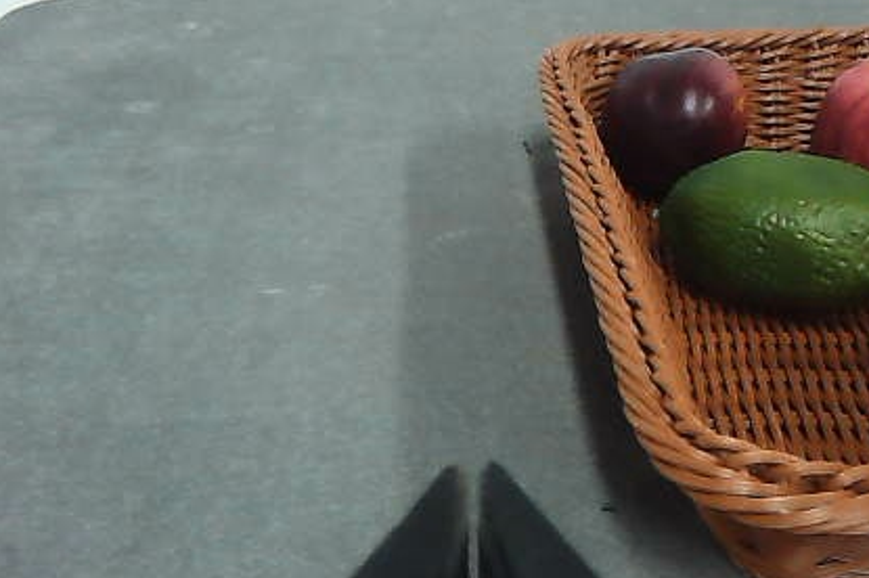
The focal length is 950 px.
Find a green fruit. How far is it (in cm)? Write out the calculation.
Location: (773, 231)
Endpoints: (787, 153), (787, 308)
Apparent size = 308 - 153 = 155 px
Real size ≈ 5.4 cm
Depth = focal length * real size / apparent size = 950 * 5.4 / 155 = 33.1 cm
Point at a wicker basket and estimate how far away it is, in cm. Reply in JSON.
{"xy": [763, 415], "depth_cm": 29.5}
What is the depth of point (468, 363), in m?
0.33
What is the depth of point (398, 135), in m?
0.49
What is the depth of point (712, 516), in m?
0.24
